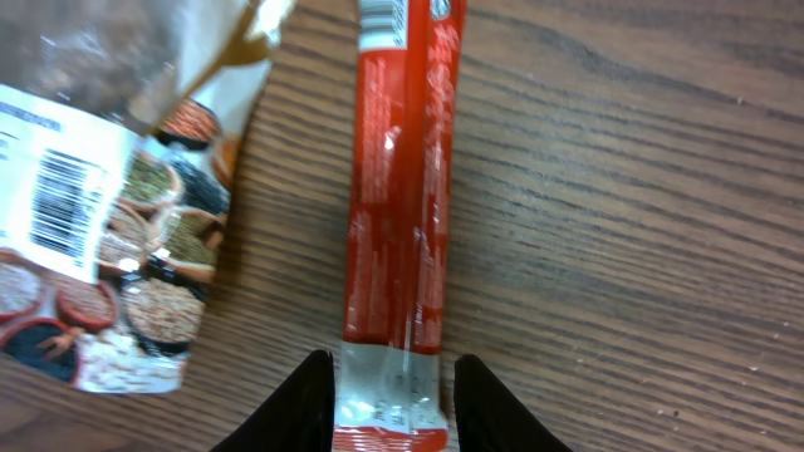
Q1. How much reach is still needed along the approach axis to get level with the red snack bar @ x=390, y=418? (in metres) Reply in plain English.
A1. The red snack bar: 0.009 m.

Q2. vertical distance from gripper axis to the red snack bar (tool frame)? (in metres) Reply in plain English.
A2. Go 0.026 m down.

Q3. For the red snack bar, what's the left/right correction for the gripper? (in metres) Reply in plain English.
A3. Looks like 0.002 m to the left.

